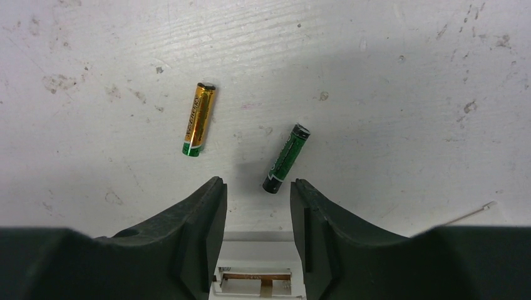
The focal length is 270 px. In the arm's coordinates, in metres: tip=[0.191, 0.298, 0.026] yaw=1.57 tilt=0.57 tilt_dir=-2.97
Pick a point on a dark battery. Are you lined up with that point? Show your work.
Dark battery: pixel (299, 134)
Going straight down, the gripper lands at: (261, 169)
Error right in the image ≈ 0.022 m
Error up in the image ≈ 0.025 m
Image right, in the arm's axes = (cos(yaw), sin(yaw)) = (cos(1.57), sin(1.57)) = (0.001, 1.000)
Image up, in the arm's axes = (-sin(yaw), cos(yaw)) = (-1.000, 0.001)
Move = error right × image right + error up × image up = 0.022 × (0.001, 1.000) + 0.025 × (-1.000, 0.001) = (-0.025, 0.022) m
Goal = tip + move = (0.191, 0.298) + (-0.025, 0.022) = (0.166, 0.320) m
Distance to move = √((-0.025)² + 0.022²) = 0.033 m
Lined up (within 0.02 m)? 0.033 ≥ 0.02, so no
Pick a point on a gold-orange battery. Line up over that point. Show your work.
Gold-orange battery: pixel (205, 90)
Going straight down, the gripper lands at: (261, 169)
Error right in the image ≈ -0.029 m
Error up in the image ≈ 0.048 m
Image right, in the arm's axes = (cos(yaw), sin(yaw)) = (cos(1.57), sin(1.57)) = (0.001, 1.000)
Image up, in the arm's axes = (-sin(yaw), cos(yaw)) = (-1.000, 0.001)
Move = error right × image right + error up × image up = -0.029 × (0.001, 1.000) + 0.048 × (-1.000, 0.001) = (-0.048, -0.029) m
Goal = tip + move = (0.191, 0.298) + (-0.048, -0.029) = (0.143, 0.269) m
Distance to move = √((-0.048)² + (-0.029)²) = 0.056 m
Lined up before the move (within 0.02 m)? 0.056 ≥ 0.02, so no
